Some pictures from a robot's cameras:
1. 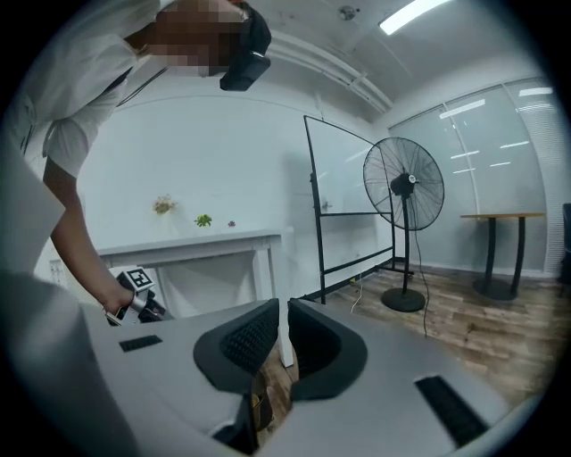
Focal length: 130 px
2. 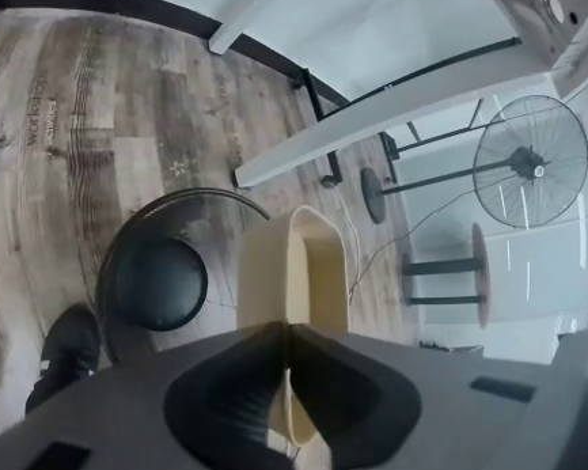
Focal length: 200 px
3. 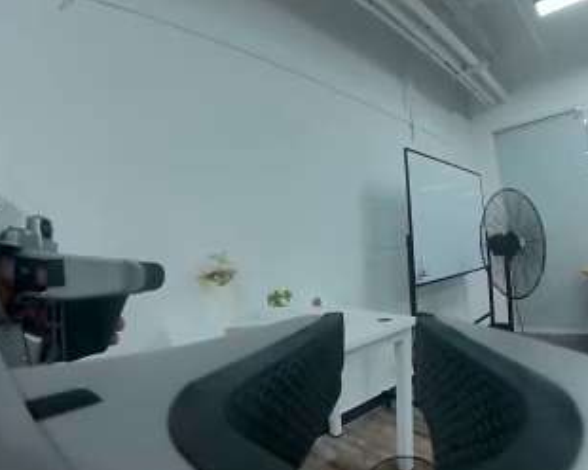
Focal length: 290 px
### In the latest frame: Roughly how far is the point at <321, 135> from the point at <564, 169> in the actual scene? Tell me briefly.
Around 2690 millimetres, point to point.

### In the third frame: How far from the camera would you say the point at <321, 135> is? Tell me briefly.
The depth is 1749 millimetres.

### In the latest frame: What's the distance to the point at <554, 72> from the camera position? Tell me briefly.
Close to 2011 millimetres.

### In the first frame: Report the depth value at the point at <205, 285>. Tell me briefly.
It's roughly 905 millimetres from the lens.

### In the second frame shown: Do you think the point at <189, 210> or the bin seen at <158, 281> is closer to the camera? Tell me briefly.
The bin seen at <158, 281>, it seems.

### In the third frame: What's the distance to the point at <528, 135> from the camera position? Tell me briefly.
2421 millimetres, roughly.

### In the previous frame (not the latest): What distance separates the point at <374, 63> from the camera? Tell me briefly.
Around 832 millimetres.

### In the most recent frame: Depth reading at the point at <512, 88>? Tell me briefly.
About 2490 millimetres from the camera.

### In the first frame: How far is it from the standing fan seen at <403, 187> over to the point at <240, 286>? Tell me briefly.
I get 1571 millimetres.

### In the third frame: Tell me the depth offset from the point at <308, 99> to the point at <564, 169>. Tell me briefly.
405 millimetres farther.

